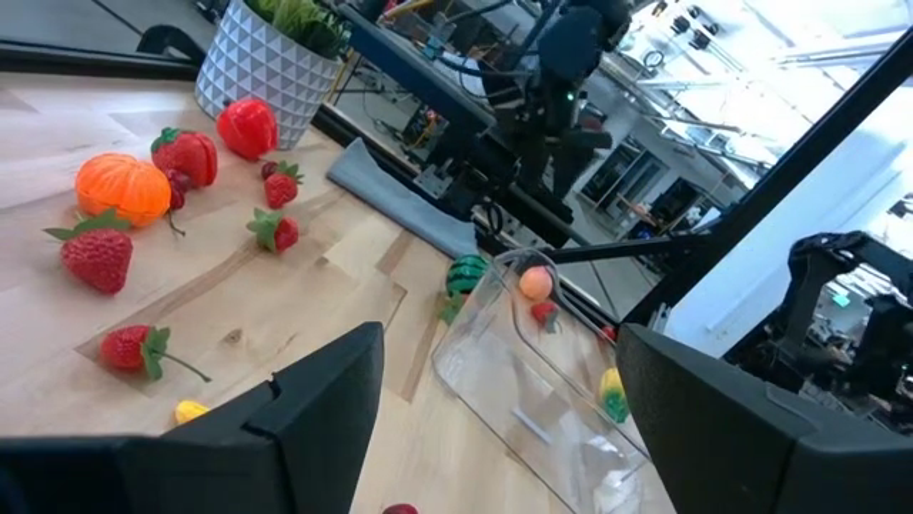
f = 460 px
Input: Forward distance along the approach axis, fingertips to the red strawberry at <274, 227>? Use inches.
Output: 8.7 in
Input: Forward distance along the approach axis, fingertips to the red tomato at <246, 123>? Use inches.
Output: 12.7 in
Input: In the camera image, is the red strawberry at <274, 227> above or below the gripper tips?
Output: above
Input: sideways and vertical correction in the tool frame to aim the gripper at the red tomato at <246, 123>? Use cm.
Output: left: 20.0 cm and up: 3.2 cm
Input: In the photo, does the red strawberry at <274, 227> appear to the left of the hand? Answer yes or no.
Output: yes
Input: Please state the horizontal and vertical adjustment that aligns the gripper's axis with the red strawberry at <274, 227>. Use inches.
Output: left: 5.7 in and down: 1.3 in
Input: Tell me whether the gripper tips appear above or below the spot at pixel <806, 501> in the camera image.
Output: above
